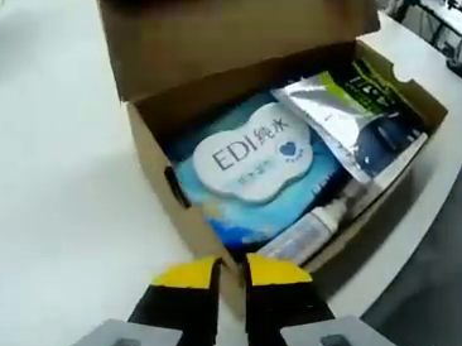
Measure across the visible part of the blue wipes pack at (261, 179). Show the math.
Actual span ≈ 11.1 cm
Edge pixels: (217, 119), (294, 222)
Span in pixels = √((294 - 217)² + (222 - 119)²) = 129 px
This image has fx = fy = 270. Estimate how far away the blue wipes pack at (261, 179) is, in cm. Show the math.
Depth = focal length · actual span / span in pixels = 270 · 11.1 / 129 = 23.2 cm
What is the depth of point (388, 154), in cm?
20.6
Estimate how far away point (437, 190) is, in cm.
26.9
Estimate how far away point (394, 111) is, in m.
0.24
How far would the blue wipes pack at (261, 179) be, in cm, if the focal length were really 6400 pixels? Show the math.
Depth = focal length · actual span / span in pixels = 6400 · 11.1 / 129 = 550.7 cm
